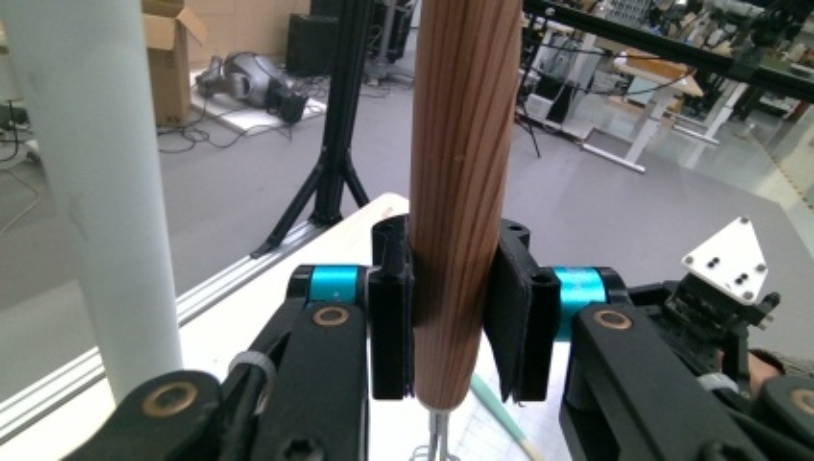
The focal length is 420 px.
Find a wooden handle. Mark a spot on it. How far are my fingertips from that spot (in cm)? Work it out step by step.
Where the fingertips would meet: pixel (442, 257), depth ≈ 11.4 cm
Wooden handle: pixel (467, 60), depth ≈ 7.1 cm
Forward = object depth − fingertip depth = 7.1 − 11.4 = -4.3 cm
Right of the fingertips ≈ 0.1 cm
Down from the fingertips ≈ -3.7 cm
Straight-line distance = √(forward² + right² + down²) = √((-4.3)² + 0.1² + (-3.7)²) = 5.7 cm
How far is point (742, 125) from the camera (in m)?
5.284
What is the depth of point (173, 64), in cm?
189.5
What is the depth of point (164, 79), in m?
1.932
